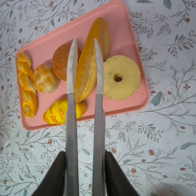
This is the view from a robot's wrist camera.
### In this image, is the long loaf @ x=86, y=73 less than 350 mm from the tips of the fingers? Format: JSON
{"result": true}

